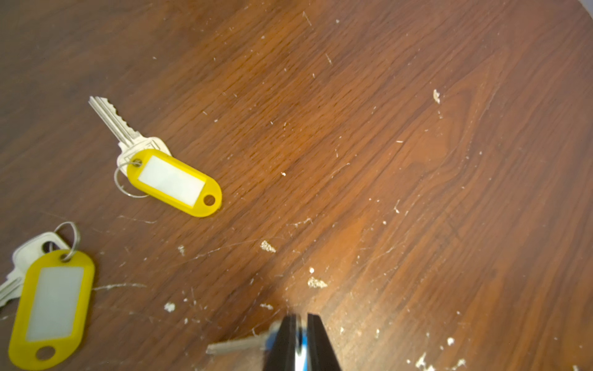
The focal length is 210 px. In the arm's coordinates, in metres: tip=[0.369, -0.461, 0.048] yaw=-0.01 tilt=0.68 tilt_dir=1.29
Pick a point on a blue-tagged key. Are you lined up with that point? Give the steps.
Blue-tagged key: at (237, 345)
Going straight down, the gripper lands at: (288, 301)
Error right in the picture ≈ -0.027 m
Error up in the picture ≈ -0.018 m
Picture right, in the arm's axes = (cos(yaw), sin(yaw)) = (cos(-0.01), sin(-0.01)) = (1.000, -0.010)
Picture up, in the arm's axes = (-sin(yaw), cos(yaw)) = (0.010, 1.000)
Move = error right × picture right + error up × picture up = -0.027 × (1.000, -0.010) + (-0.018) × (0.010, 1.000) = (-0.027, -0.018) m
New position = tip + move = (0.369, -0.461) + (-0.027, -0.018) = (0.342, -0.479) m
Distance to move = √((-0.027)² + (-0.018)²) = 0.032 m
Lined up (within 0.02 m)? 0.032 ≥ 0.02, so no
